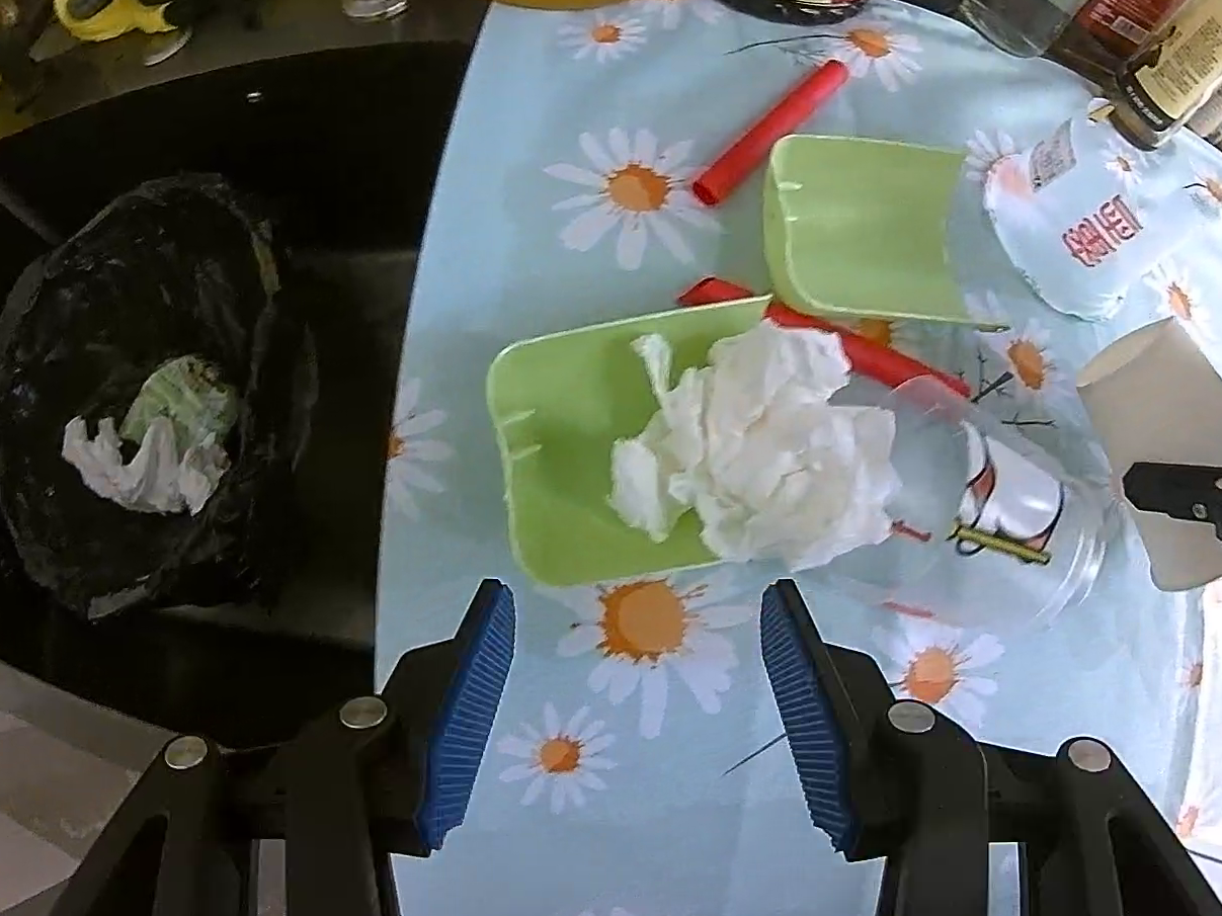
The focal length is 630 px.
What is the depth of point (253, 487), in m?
0.234
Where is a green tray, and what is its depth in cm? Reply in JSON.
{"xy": [559, 453], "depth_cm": 16.7}
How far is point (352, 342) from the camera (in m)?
0.384
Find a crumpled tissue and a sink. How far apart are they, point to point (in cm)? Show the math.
Crumpled tissue: pixel (769, 442), depth ≈ 15.9 cm
Sink: pixel (356, 190), depth ≈ 33.0 cm
Offset across the image ≈ 25.7 cm
Depth offset = 33.0 - 15.9 = 17.1 cm
Straight-line distance = √(offset across the image² + depth offset²) = √(25.7² + 17.1²) = 30.9 cm
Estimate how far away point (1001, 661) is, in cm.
19.6
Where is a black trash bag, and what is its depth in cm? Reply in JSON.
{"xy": [132, 393], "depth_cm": 33.3}
